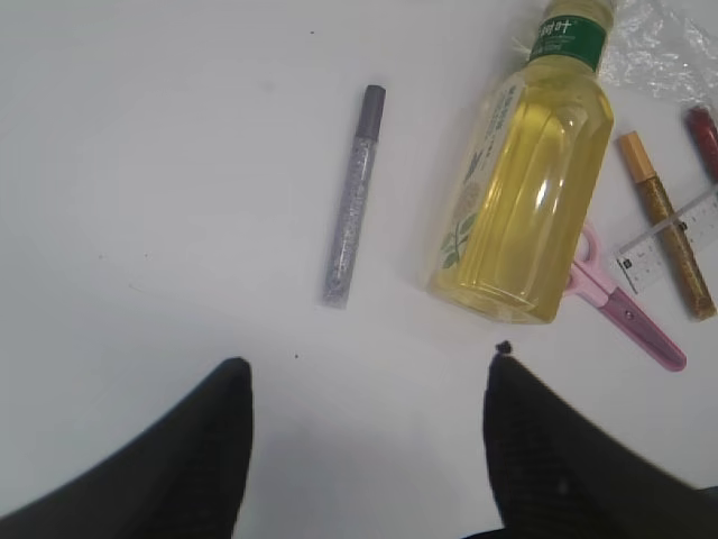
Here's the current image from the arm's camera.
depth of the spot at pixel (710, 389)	14.0 inches
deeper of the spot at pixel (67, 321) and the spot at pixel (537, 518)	The spot at pixel (67, 321)
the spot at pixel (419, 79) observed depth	13.2 inches
